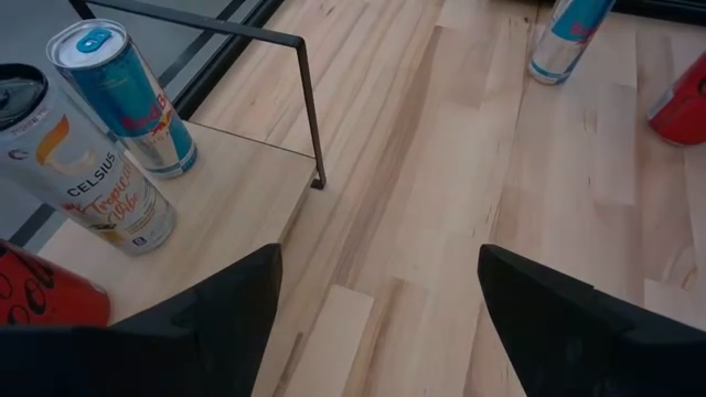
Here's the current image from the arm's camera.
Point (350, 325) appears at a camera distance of 12.6 in.
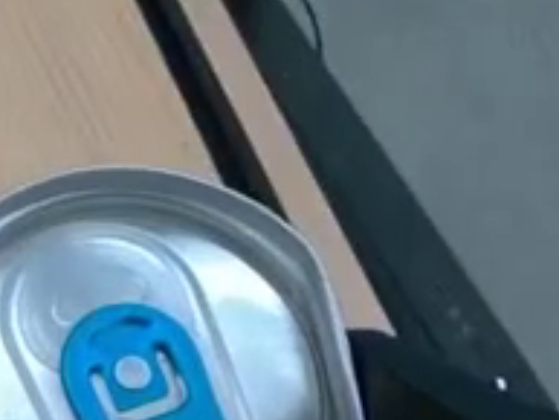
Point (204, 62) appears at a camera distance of 12.3 in.
